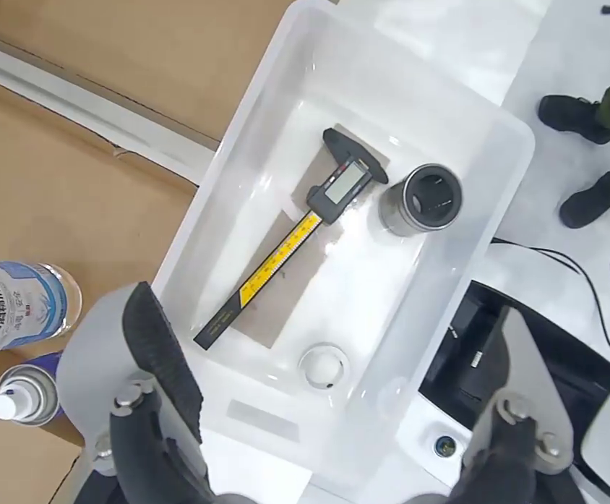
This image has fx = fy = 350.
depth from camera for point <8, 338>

24.5 centimetres

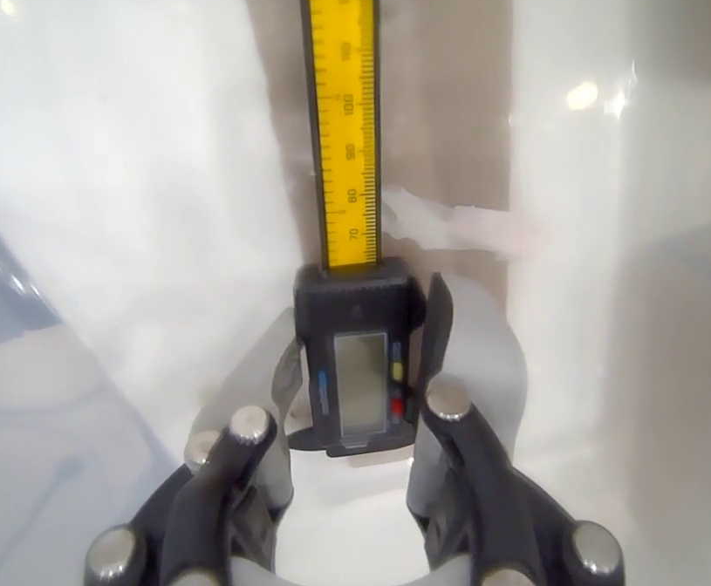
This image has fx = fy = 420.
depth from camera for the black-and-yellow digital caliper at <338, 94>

9.3 centimetres

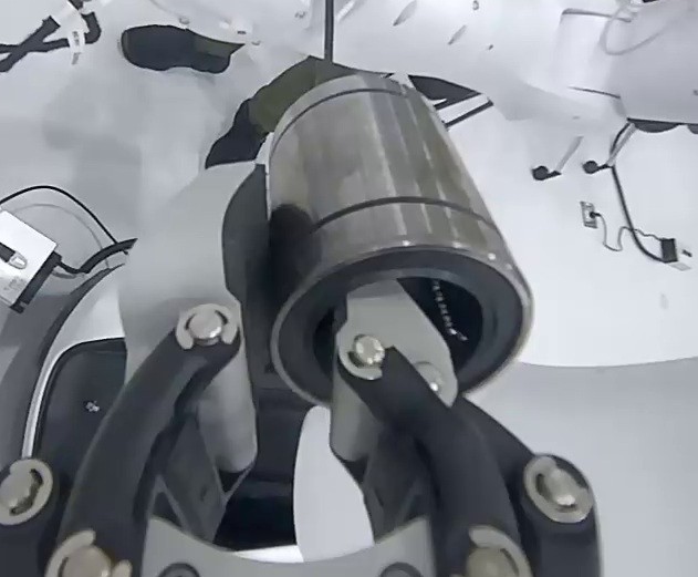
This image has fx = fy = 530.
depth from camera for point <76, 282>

103.3 centimetres

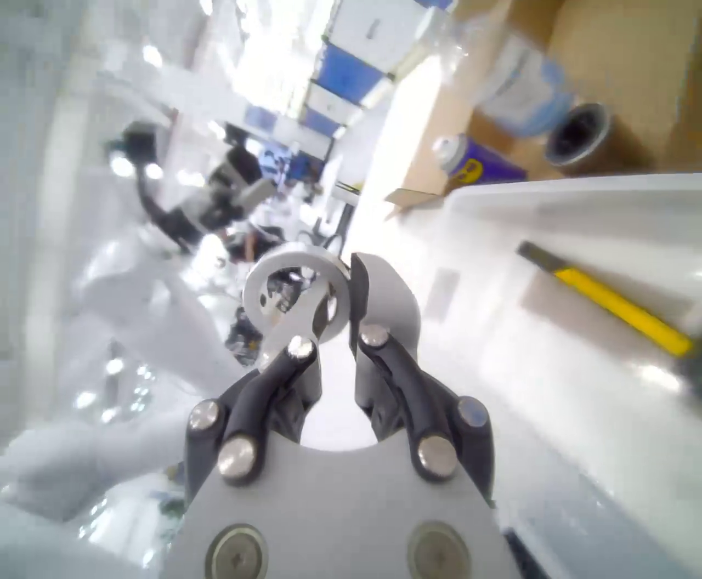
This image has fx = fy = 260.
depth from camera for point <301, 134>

450.1 centimetres

